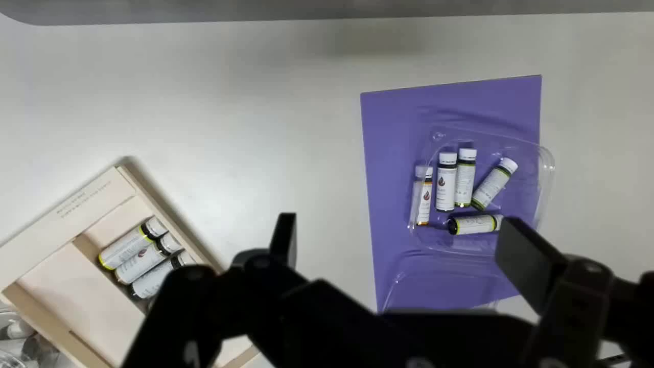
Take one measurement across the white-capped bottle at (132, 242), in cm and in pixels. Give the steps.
Real span: about 7.6 cm
Endpoints: (101, 264), (160, 223)
Span in pixels = sqrt((160 - 101)^2 + (264 - 223)^2) = 72 px
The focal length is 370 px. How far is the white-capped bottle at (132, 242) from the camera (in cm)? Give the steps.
Depth = focal length * real span / span in pixels = 370 * 7.6 / 72 = 39.1 cm
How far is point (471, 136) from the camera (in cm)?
50.7
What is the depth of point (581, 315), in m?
0.088
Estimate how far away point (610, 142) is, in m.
0.564
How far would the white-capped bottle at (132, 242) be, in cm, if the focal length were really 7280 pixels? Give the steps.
Depth = focal length * real span / span in pixels = 7280 * 7.6 / 72 = 768.4 cm
